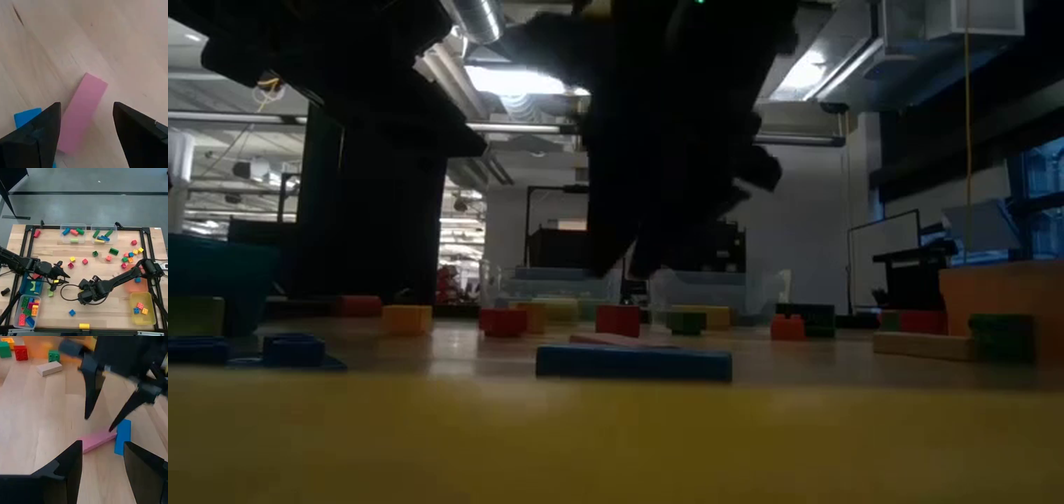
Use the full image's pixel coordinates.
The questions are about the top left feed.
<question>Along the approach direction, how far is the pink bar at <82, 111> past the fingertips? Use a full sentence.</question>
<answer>Along the gripper's pointing direction, the pink bar at <82, 111> lies ahead of the fingertips by 3.0 centimetres.</answer>
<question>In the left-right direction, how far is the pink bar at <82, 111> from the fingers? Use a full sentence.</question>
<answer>Taken left-right from the claw, the pink bar at <82, 111> is located 0.3 centimetres left.</answer>
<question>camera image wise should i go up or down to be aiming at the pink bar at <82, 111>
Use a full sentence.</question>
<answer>Aiming the end effector at the pink bar at <82, 111> requires, in the camera image, a move down.</answer>
